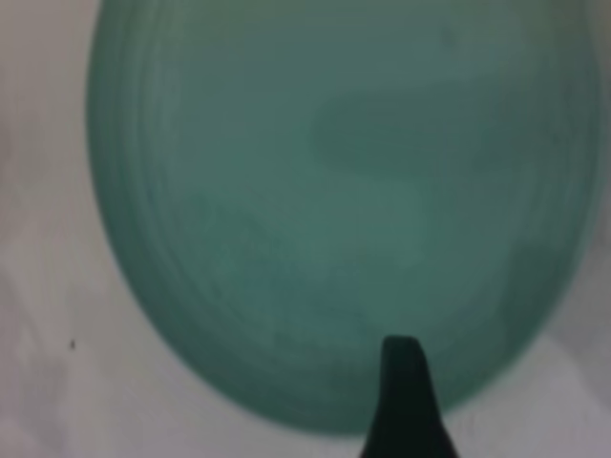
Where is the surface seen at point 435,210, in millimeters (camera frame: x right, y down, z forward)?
(44, -8, 191)

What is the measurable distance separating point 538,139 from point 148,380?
21.6cm

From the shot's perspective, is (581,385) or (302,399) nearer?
(581,385)

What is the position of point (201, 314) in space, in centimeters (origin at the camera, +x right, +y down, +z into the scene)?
(-4.4, 3.6, 25.9)

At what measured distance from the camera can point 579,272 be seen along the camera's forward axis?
0.556 ft

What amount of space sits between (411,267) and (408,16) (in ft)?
0.269

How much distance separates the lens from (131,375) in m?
0.302

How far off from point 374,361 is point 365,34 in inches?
4.52

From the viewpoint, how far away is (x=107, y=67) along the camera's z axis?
0.266 meters

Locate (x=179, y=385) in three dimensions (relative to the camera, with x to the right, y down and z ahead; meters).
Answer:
(-0.058, 0.073, 0.280)

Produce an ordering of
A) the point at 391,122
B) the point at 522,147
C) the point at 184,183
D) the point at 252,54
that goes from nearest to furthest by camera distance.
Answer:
the point at 522,147
the point at 391,122
the point at 252,54
the point at 184,183

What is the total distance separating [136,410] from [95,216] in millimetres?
103

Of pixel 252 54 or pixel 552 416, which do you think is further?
pixel 252 54

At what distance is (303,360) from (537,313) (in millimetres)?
93

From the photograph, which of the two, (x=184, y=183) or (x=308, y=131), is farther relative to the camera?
(x=184, y=183)

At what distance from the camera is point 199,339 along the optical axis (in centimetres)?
26.3

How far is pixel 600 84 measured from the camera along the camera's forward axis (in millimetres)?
161

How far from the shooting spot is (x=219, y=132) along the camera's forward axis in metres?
0.239

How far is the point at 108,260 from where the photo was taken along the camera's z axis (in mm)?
299

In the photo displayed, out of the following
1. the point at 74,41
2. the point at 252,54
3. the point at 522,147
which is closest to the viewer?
the point at 522,147

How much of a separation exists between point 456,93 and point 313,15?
0.200 feet

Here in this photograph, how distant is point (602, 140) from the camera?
6.33 inches

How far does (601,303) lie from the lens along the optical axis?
16.7cm
